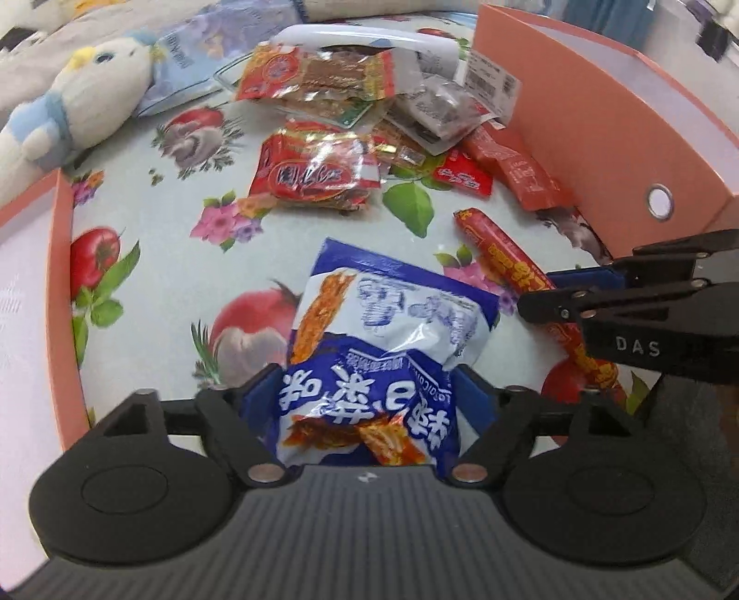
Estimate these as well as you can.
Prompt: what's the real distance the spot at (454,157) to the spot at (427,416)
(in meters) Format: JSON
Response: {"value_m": 0.225}

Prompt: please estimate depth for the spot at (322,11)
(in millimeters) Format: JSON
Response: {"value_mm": 434}

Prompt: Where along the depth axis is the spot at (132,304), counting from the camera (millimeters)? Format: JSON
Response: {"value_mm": 181}

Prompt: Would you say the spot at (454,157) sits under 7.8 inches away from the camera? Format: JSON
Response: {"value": false}

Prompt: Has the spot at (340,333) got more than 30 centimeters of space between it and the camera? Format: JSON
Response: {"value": false}

